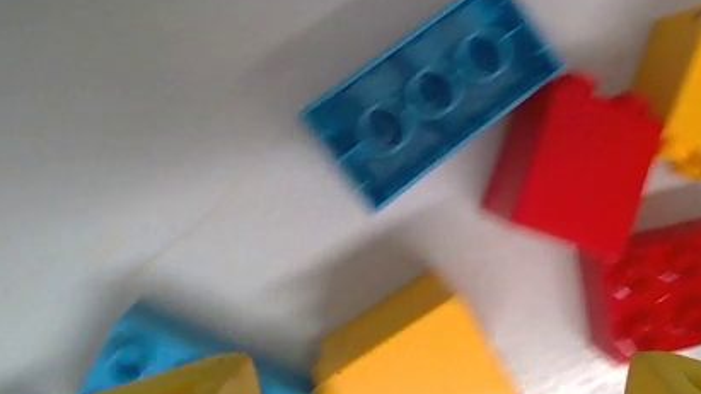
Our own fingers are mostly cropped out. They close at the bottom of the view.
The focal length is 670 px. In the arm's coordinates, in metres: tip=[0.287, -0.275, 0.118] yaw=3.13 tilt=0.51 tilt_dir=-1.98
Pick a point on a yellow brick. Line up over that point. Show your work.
Yellow brick: pixel (415, 372)
Where the gripper would land: (366, 270)
Gap right in the picture ≈ 0.008 m
Gap up in the picture ≈ -0.021 m
Picture right, in the arm's axes = (cos(yaw), sin(yaw)) = (cos(3.13), sin(3.13)) = (-1.000, 0.012)
Picture up, in the arm's axes = (-sin(yaw), cos(yaw)) = (-0.012, -1.000)
Move = gap right × picture right + gap up × picture up = 0.008 × (-1.000, 0.012) + (-0.021) × (-0.012, -1.000) = (-0.008, 0.021) m
New position = tip + move = (0.287, -0.275) + (-0.008, 0.021) = (0.279, -0.254) m
Distance to move = √((-0.008)² + 0.021²) = 0.022 m
Lined up to begin with (within 0.02 m)? 0.022 ≥ 0.02, so no
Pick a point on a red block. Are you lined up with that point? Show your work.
Red block: pixel (575, 166)
Where the gripper would land: (366, 270)
Gap right in the picture ≈ 0.050 m
Gap up in the picture ≈ 0.029 m
Picture right, in the arm's axes = (cos(yaw), sin(yaw)) = (cos(3.13), sin(3.13)) = (-1.000, 0.012)
Picture up, in the arm's axes = (-sin(yaw), cos(yaw)) = (-0.012, -1.000)
Move = gap right × picture right + gap up × picture up = 0.050 × (-1.000, 0.012) + 0.029 × (-0.012, -1.000) = (-0.050, -0.028) m
New position = tip + move = (0.287, -0.275) + (-0.050, -0.028) = (0.237, -0.303) m
Distance to move = √((-0.050)² + (-0.028)²) = 0.057 m
Lined up (within 0.02 m)? 0.057 ≥ 0.02, so no
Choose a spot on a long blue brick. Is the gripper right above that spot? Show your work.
Long blue brick: pixel (430, 87)
Where the gripper would land: (366, 270)
Gap right in the picture ≈ 0.014 m
Gap up in the picture ≈ 0.049 m
Picture right, in the arm's axes = (cos(yaw), sin(yaw)) = (cos(3.13), sin(3.13)) = (-1.000, 0.012)
Picture up, in the arm's axes = (-sin(yaw), cos(yaw)) = (-0.012, -1.000)
Move = gap right × picture right + gap up × picture up = 0.014 × (-1.000, 0.012) + 0.049 × (-0.012, -1.000) = (-0.015, -0.049) m
New position = tip + move = (0.287, -0.275) + (-0.015, -0.049) = (0.272, -0.324) m
Distance to move = √((-0.015)² + (-0.049)²) = 0.051 m
Lined up (within 0.02 m)? 0.051 ≥ 0.02, so no
